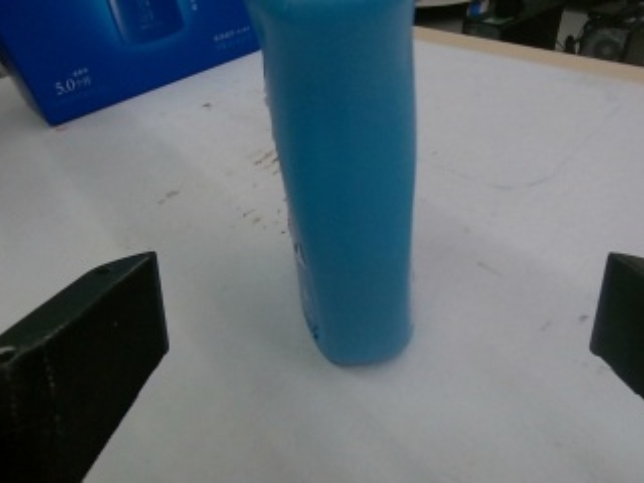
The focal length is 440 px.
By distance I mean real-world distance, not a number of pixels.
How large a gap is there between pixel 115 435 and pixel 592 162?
306 mm

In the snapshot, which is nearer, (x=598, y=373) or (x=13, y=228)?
(x=598, y=373)

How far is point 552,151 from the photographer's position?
292 mm

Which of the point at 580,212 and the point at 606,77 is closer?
the point at 580,212

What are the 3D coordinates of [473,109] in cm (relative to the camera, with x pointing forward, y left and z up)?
(34.9, -12.3, 10.7)

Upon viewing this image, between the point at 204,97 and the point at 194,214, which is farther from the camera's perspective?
the point at 204,97

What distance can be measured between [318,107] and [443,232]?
5.78 inches

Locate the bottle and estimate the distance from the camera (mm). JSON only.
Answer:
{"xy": [349, 182], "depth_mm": 131}

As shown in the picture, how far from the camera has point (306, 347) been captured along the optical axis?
198 millimetres

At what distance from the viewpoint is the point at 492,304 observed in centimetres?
20.3

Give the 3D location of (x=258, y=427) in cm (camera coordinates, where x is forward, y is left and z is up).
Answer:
(17.2, 2.5, -7.3)

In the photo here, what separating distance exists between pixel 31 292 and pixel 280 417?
169 mm

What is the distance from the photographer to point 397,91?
120mm

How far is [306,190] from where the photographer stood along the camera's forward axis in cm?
13.7

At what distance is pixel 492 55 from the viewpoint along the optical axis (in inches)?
17.08

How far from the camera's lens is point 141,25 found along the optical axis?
427mm

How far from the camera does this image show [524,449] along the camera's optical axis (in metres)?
0.153

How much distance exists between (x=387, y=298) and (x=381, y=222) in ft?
0.116
